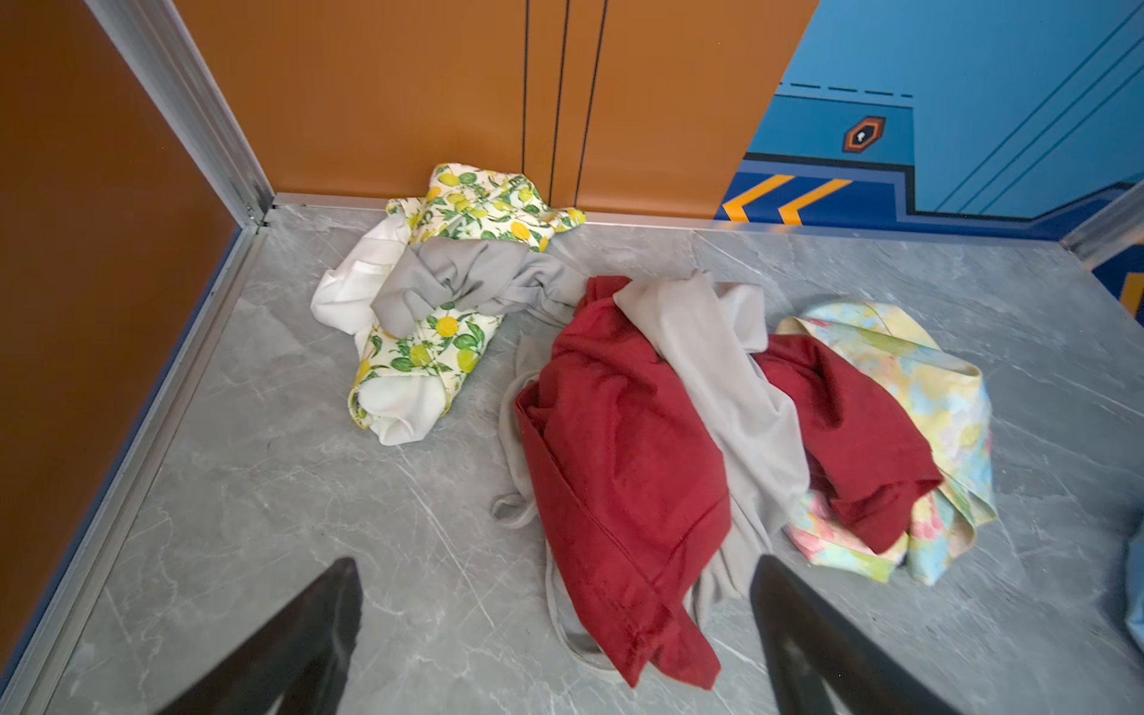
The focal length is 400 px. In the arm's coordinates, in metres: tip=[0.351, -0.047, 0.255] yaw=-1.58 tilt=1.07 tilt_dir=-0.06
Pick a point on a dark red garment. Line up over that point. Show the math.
Dark red garment: at (625, 457)
Spot straight below the gripper: (521, 623)
Offset right in the picture ≈ 0.061 m
Offset up in the picture ≈ 0.083 m
Picture right, in the arm's axes = (cos(yaw), sin(yaw)) = (cos(-1.58), sin(-1.58)) = (-0.009, -1.000)
Picture up, in the arm's axes = (-sin(yaw), cos(yaw)) = (1.000, -0.009)
Move = offset right × picture right + offset up × picture up = 0.061 × (-0.009, -1.000) + 0.083 × (1.000, -0.009) = (0.082, -0.062) m
New position = tip + move = (0.351, -0.047) + (0.082, -0.062) = (0.433, -0.109) m
Length of the move = √(0.082² + (-0.062)²) = 0.103 m
Already lined up (within 0.02 m)? 0.103 ≥ 0.02, so no
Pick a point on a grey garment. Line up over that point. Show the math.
Grey garment: at (494, 276)
Spot straight below the gripper: (521, 623)
Offset right in the picture ≈ -0.039 m
Offset up in the picture ≈ 0.247 m
Picture right, in the arm's axes = (cos(yaw), sin(yaw)) = (cos(-1.58), sin(-1.58)) = (-0.009, -1.000)
Picture up, in the arm's axes = (-sin(yaw), cos(yaw)) = (1.000, -0.009)
Move = offset right × picture right + offset up × picture up = -0.039 × (-0.009, -1.000) + 0.247 × (1.000, -0.009) = (0.247, 0.037) m
New position = tip + move = (0.351, -0.047) + (0.247, 0.037) = (0.598, -0.010) m
Length of the move = √(0.247² + 0.037²) = 0.250 m
Already lined up (within 0.02 m)? 0.250 ≥ 0.02, so no
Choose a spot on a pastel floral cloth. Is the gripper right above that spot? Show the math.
Pastel floral cloth: at (872, 333)
Spot straight below the gripper: (521, 623)
Offset right in the picture ≈ 0.311 m
Offset up in the picture ≈ 0.208 m
Picture right, in the arm's axes = (cos(yaw), sin(yaw)) = (cos(-1.58), sin(-1.58)) = (-0.009, -1.000)
Picture up, in the arm's axes = (-sin(yaw), cos(yaw)) = (1.000, -0.009)
Move = offset right × picture right + offset up × picture up = 0.311 × (-0.009, -1.000) + 0.208 × (1.000, -0.009) = (0.205, -0.313) m
New position = tip + move = (0.351, -0.047) + (0.205, -0.313) = (0.556, -0.360) m
Length of the move = √(0.205² + (-0.313)²) = 0.374 m
Lined up (within 0.02 m)? 0.374 ≥ 0.02, so no
